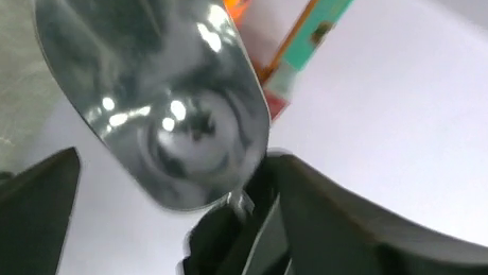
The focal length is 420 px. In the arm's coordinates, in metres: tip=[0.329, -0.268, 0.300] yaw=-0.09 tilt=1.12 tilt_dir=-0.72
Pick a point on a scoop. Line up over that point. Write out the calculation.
Scoop: at (147, 97)
Where the gripper would land: (109, 116)
Error right in the picture ~ 0.014 m
Error up in the picture ~ -0.005 m, after correcting for the viewing angle (in raw pixels, the point is above the landing spot)
Picture right, in the arm's axes = (cos(yaw), sin(yaw)) = (cos(-0.09), sin(-0.09)) = (0.996, -0.090)
Picture up, in the arm's axes = (-sin(yaw), cos(yaw)) = (0.090, 0.996)
Move = error right * picture right + error up * picture up = 0.014 * (0.996, -0.090) + (-0.005) * (0.090, 0.996) = (0.013, -0.006) m
Goal = tip + move = (0.329, -0.268) + (0.013, -0.006) = (0.342, -0.274) m
Distance to move = sqrt(0.013**2 + (-0.006)**2) = 0.014 m
Lined up to begin with (within 0.02 m)? 0.014 < 0.02, so yes
